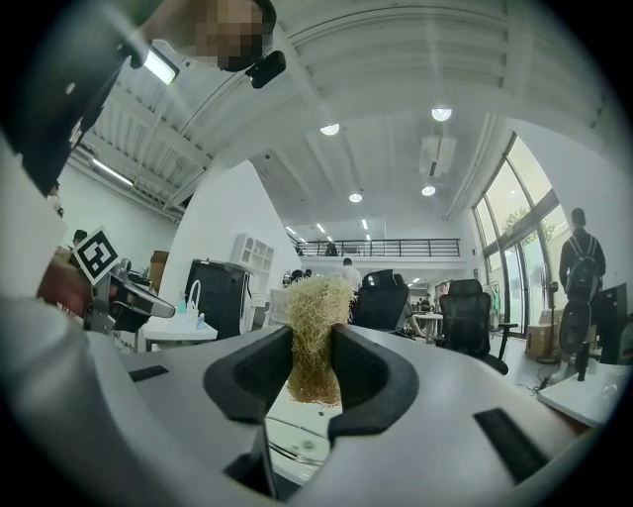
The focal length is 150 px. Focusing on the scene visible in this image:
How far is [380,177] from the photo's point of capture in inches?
207.92

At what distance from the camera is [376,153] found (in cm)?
440.2

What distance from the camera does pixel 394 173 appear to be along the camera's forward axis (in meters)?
4.907

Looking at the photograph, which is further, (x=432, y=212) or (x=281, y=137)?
(x=432, y=212)

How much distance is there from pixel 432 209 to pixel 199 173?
8095 millimetres

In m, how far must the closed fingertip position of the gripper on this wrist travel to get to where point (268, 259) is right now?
3.637

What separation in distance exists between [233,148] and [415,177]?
234.80 inches

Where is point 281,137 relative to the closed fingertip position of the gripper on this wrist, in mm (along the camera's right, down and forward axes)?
(-356, -1217, 1195)

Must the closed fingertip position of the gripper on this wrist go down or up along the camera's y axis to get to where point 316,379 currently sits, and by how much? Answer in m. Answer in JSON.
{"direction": "down", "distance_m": 0.044}

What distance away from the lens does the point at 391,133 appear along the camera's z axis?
3.562m

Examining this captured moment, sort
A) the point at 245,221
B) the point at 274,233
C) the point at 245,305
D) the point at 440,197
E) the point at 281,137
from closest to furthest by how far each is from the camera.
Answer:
the point at 281,137 < the point at 245,305 < the point at 245,221 < the point at 274,233 < the point at 440,197

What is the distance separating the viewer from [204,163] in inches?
70.07

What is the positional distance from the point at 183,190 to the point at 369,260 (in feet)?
20.235

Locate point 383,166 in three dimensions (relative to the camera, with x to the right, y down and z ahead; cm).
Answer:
(245.4, -306.4, 480.8)

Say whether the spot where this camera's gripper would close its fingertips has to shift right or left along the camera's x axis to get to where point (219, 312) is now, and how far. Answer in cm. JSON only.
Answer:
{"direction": "left", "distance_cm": 98.3}

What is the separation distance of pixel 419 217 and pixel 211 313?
7775 millimetres

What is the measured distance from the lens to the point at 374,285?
123.9 cm

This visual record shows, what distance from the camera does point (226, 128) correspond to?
1.378 m

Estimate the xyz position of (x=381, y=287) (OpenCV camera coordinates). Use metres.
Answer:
(0.543, 0.316, 1.174)

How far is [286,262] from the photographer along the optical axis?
174.43 inches

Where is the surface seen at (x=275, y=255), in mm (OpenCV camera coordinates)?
(-1113, 161, 3936)

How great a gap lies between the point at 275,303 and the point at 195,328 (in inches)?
37.45

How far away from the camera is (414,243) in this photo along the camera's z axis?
5.603 m

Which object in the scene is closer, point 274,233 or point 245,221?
point 245,221

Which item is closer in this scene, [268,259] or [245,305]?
[245,305]

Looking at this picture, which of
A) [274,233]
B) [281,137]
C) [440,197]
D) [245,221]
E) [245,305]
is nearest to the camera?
[281,137]

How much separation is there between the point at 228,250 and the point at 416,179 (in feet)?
21.509
